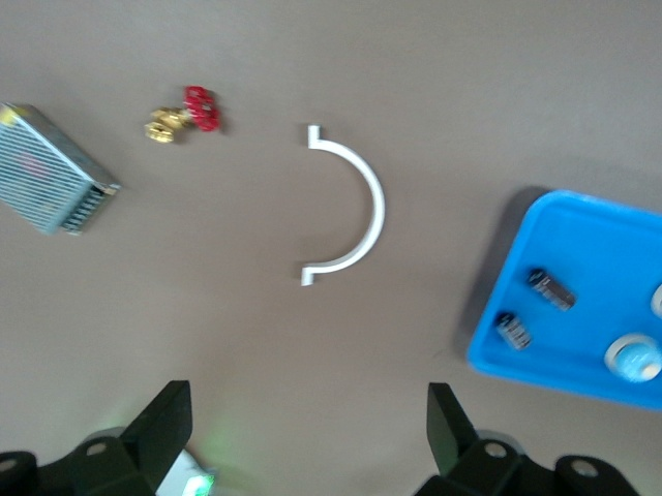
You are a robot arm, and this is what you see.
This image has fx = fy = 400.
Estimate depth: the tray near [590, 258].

The camera is 20.7 inches from the tray near [590, 258].

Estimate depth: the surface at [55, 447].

The camera is 25.6 inches from the surface at [55, 447].

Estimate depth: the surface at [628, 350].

The camera is 21.7 inches from the surface at [628, 350].

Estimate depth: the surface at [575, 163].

The camera is 19.1 inches from the surface at [575, 163].

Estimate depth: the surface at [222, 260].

The camera is 20.9 inches from the surface at [222, 260].

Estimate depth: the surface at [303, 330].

The camera is 22.4 inches from the surface at [303, 330].

